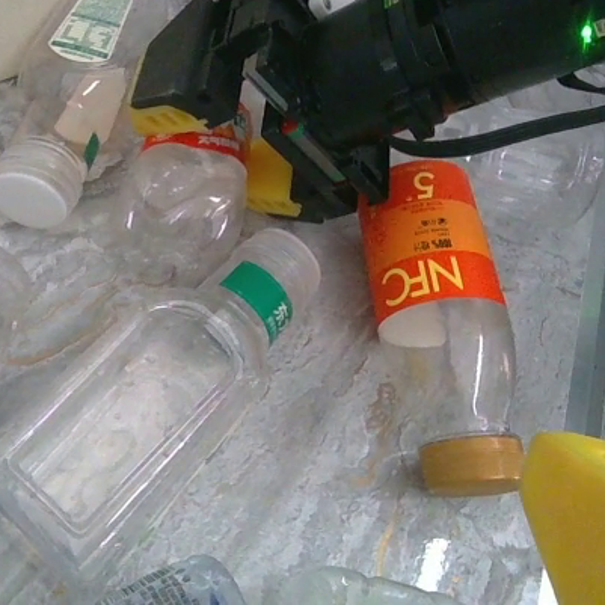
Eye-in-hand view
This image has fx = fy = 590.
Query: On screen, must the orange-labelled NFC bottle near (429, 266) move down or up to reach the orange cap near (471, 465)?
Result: down
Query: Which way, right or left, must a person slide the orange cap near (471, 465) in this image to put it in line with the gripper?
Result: left
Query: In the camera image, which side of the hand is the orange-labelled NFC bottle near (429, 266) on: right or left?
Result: right
